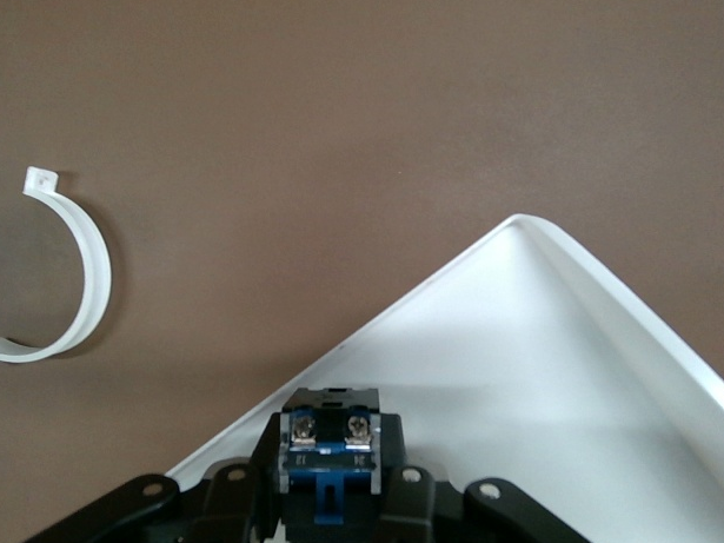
From where this photo was taken, how far away is the open drawer at pixel <553, 345>?
Answer: around 15.3 cm
Report the depth value at the surface at <397, 483>.
Answer: around 11.3 cm
How far back from the lens is the surface at <579, 416>?
Answer: around 15.4 cm
Distance, the open drawer at pixel <553, 345> to the surface at <286, 456>?
Answer: around 9.5 cm
need distance the surface at <710, 476> to the surface at <90, 422>
Answer: around 47.6 cm
